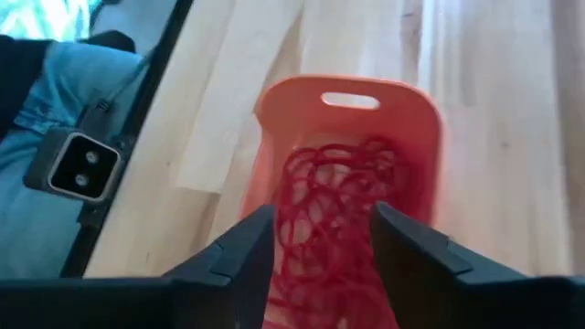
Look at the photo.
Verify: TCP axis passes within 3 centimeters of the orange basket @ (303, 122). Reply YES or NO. YES
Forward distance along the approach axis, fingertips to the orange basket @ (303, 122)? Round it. 10 centimeters
